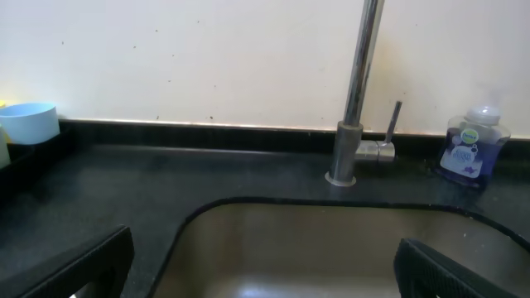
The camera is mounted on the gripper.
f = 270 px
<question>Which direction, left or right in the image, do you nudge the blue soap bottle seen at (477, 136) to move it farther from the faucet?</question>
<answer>Right</answer>
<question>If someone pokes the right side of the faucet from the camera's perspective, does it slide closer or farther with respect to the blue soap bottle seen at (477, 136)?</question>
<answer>Farther</answer>
